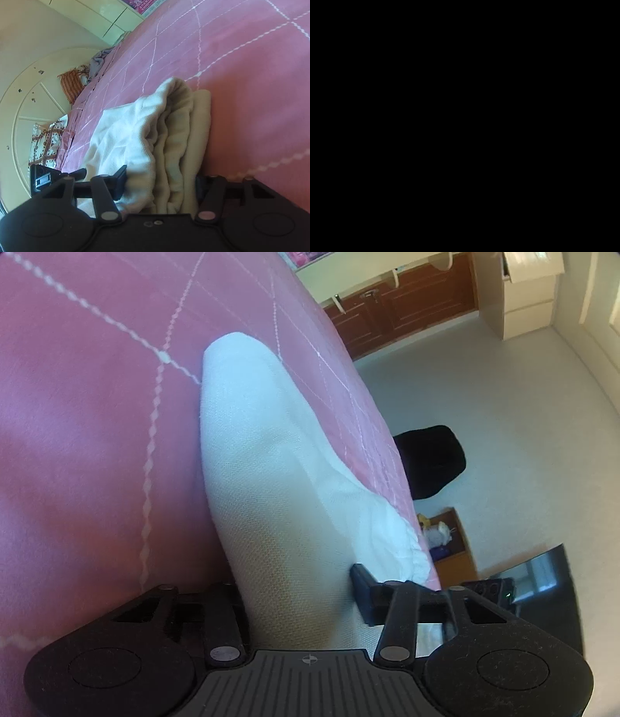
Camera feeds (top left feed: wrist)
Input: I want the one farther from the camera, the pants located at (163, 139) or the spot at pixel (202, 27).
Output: the spot at pixel (202, 27)
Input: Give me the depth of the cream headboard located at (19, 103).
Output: 1011 mm
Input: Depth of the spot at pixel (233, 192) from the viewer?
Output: 78 mm
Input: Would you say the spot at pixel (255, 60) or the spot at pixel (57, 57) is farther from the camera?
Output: the spot at pixel (57, 57)
